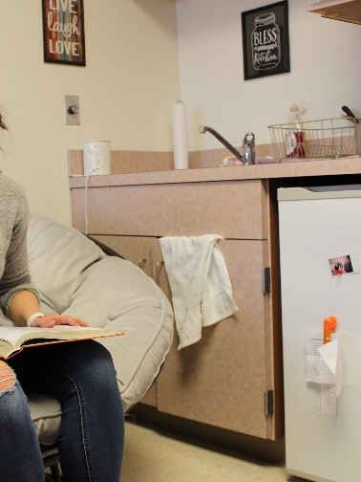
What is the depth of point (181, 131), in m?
2.82
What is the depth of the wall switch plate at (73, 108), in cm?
262.5
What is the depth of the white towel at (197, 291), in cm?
215.8
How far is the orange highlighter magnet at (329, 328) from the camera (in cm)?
184.1
